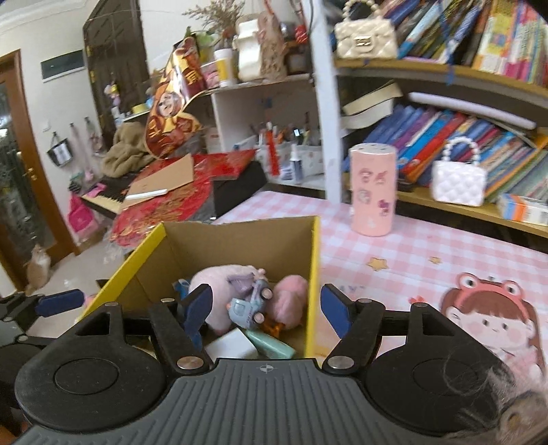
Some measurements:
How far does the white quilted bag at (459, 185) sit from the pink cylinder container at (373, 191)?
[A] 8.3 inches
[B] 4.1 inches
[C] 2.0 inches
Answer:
A
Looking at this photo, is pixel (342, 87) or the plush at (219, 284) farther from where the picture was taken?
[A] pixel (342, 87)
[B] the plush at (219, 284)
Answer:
A
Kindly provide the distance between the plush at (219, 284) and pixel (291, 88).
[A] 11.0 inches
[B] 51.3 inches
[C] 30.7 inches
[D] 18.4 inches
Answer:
C
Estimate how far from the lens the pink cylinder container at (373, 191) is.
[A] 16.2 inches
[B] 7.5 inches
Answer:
A
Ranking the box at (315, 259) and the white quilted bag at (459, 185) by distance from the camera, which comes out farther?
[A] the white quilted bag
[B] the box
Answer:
A
